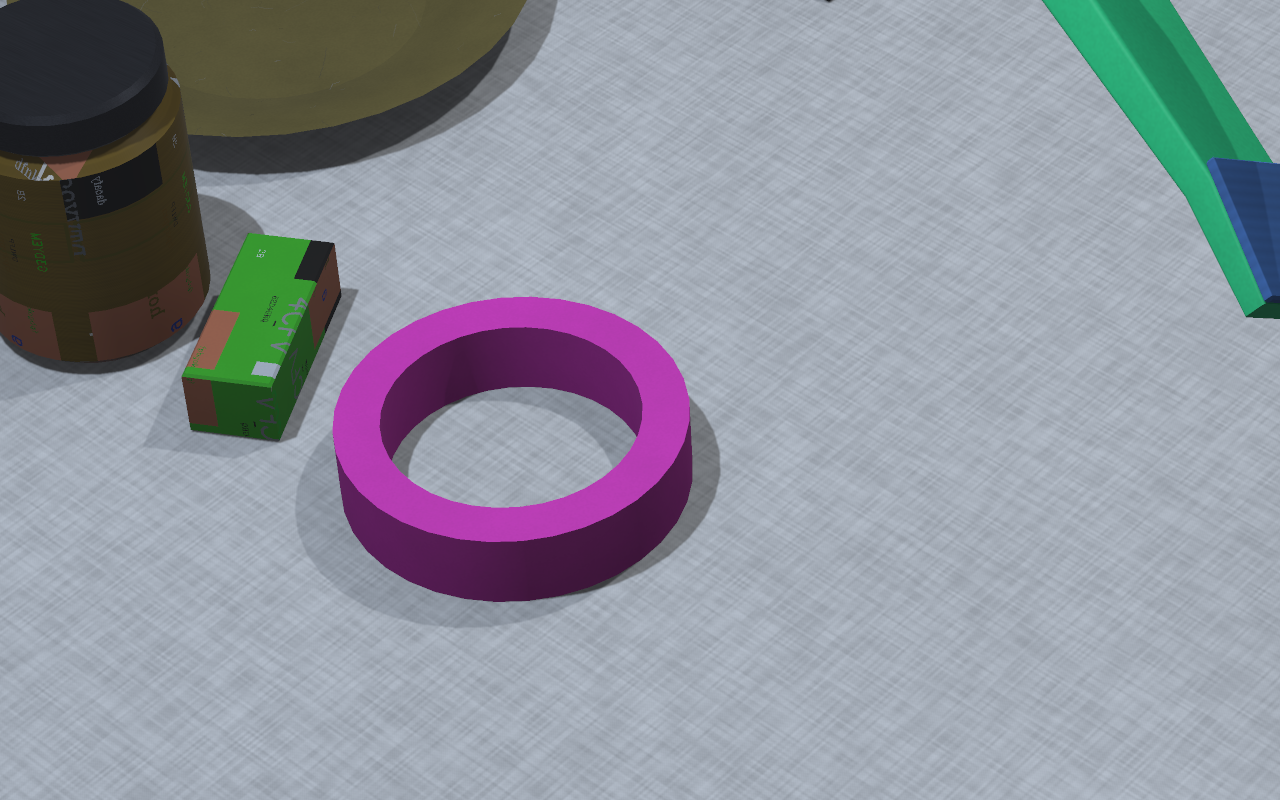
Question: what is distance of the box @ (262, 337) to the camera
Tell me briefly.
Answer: Estimated at 44.0 in.

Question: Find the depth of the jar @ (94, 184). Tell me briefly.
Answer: About 43.1 in from the camera.

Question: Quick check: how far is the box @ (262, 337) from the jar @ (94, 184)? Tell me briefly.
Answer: 2.7 in or so.

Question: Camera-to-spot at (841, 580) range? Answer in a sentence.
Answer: That's 41.9 in.

